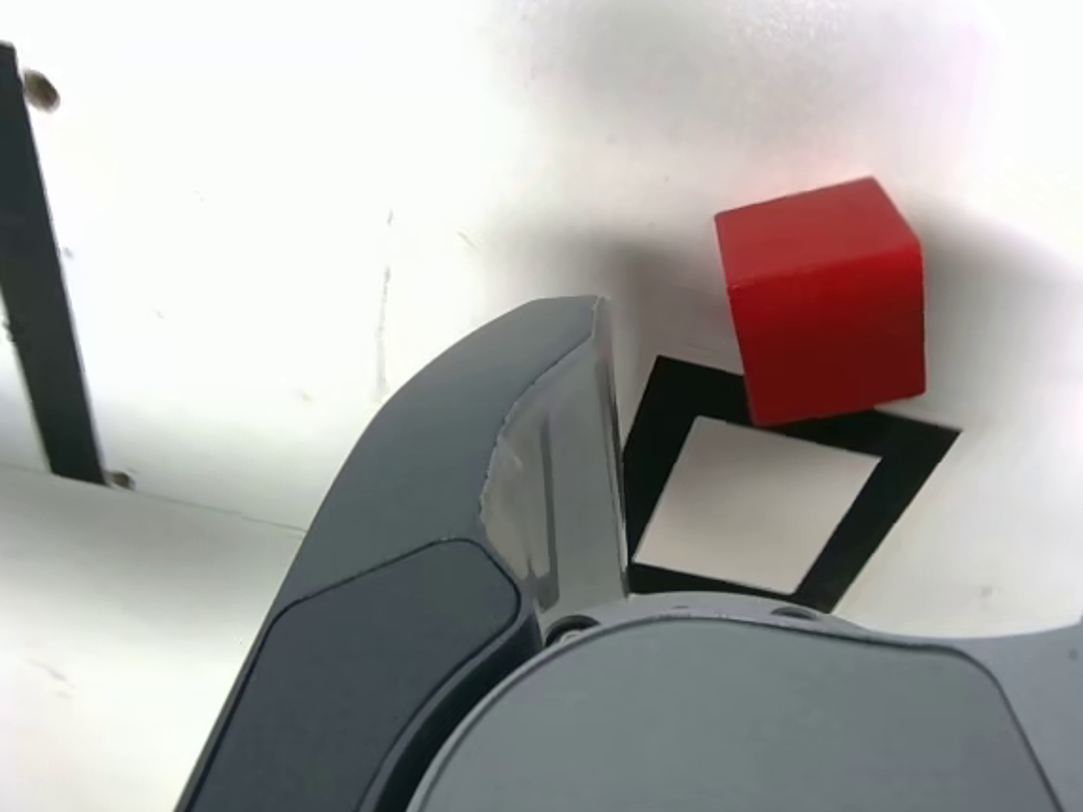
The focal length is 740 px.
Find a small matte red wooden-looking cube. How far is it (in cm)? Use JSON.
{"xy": [825, 263], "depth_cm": 15.5}
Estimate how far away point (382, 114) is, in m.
0.178
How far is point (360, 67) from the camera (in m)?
0.172
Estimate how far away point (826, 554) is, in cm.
26.0
